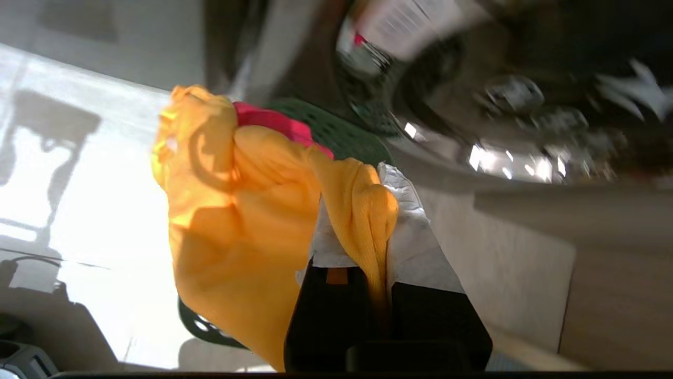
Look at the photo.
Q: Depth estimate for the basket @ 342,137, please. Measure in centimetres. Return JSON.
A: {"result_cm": 63.0}
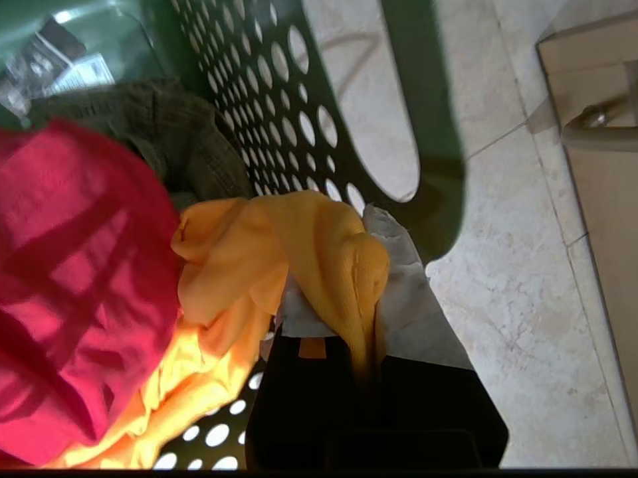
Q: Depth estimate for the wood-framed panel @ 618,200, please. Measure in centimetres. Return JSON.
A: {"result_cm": 56.0}
